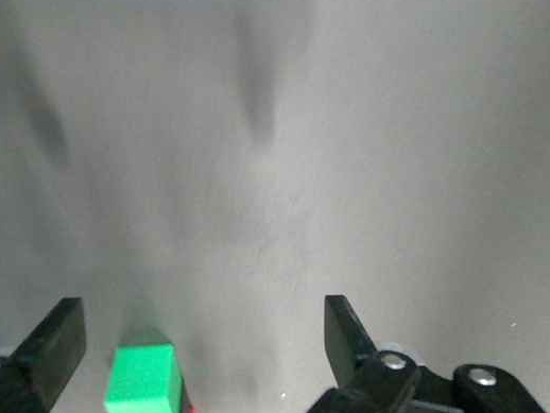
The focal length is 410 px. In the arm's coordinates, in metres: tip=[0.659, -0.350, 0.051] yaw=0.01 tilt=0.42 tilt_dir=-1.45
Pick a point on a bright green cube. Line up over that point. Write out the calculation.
Bright green cube: at (144, 386)
Spot straight below the gripper: (205, 233)
Gap right in the picture ≈ -0.037 m
Gap up in the picture ≈ -0.075 m
Picture right, in the arm's axes = (cos(yaw), sin(yaw)) = (cos(0.01), sin(0.01)) = (1.000, 0.010)
Picture up, in the arm's axes = (-sin(yaw), cos(yaw)) = (-0.010, 1.000)
Move = gap right × picture right + gap up × picture up = -0.037 × (1.000, 0.010) + (-0.075) × (-0.010, 1.000) = (-0.036, -0.075) m
New position = tip + move = (0.659, -0.350) + (-0.036, -0.075) = (0.623, -0.425) m
Distance to move = √((-0.036)² + (-0.075)²) = 0.083 m
Lined up before the move (within 0.02 m)? 0.083 ≥ 0.02, so no
